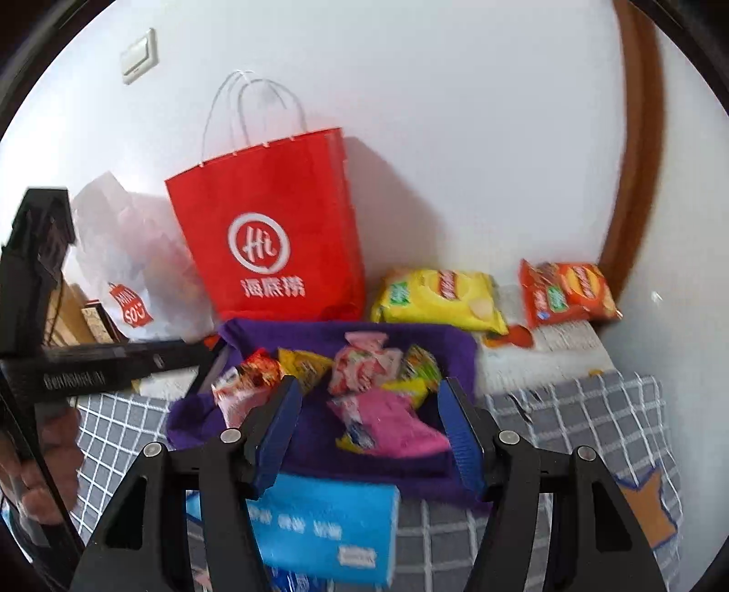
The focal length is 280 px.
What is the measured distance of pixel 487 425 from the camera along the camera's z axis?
0.08 metres

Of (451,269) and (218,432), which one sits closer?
(218,432)

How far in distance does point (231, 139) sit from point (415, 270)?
0.35 m

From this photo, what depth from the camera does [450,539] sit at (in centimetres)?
18.3

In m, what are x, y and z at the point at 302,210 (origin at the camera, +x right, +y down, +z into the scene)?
(-0.074, -0.110, 0.288)

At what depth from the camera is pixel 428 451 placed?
0.21 meters

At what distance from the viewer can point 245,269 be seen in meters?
0.35

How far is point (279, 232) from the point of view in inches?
12.16

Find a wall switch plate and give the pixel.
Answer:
[139,55]

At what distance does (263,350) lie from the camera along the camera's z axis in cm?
36.4

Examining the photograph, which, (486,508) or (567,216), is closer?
(486,508)

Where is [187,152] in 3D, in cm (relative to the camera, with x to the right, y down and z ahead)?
(-28.9, -25.0, 32.2)

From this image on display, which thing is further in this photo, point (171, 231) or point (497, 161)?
point (171, 231)

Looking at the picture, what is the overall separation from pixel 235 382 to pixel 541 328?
0.43 meters

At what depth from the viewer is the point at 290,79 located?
265mm

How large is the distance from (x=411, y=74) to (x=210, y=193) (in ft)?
0.95

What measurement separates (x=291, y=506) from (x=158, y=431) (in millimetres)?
249

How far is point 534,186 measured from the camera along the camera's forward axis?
0.34 metres
